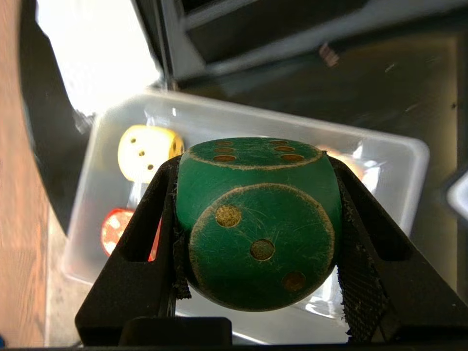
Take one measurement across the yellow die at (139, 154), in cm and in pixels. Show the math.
True size ≈ 6.2 cm
Edges: (121, 171), (168, 129)
Size in pixels = sqrt((168 - 121)^2 + (171 - 129)^2) = 63 px
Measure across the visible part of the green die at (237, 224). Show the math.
True size ≈ 4.3 cm
Edges: (180, 224), (341, 224)
Size in pixels = 341 - 180 = 161 px
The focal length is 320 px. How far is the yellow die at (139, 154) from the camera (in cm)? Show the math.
Distance from the camera = focal length * true size / size in pixels = 320 * 6.2 / 63 = 31.5 cm
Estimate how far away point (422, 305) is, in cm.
6.2
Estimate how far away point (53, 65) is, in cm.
36.4
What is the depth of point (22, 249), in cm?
88.6
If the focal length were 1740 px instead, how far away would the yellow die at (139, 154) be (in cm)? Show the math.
Distance from the camera = focal length * true size / size in pixels = 1740 * 6.2 / 63 = 171.2 cm
